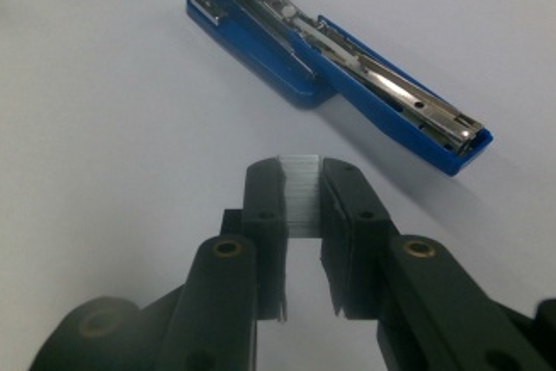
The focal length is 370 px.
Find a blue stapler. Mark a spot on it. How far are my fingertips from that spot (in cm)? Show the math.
Where the fingertips would meet: at (295, 187), depth ≈ 11.2 cm
Blue stapler: at (295, 48), depth ≈ 20.7 cm
Forward = object depth - fingertip depth = 20.7 - 11.2 = 9.5 cm
Right of the fingertips ≈ 0.7 cm
Down from the fingertips ≈ -7.2 cm
Distance = √(forward² + right² + down²) = √(9.5² + 0.7² + (-7.2)²) = 11.9 cm
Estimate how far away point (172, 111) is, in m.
0.219
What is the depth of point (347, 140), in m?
0.202
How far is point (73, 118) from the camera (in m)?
0.219
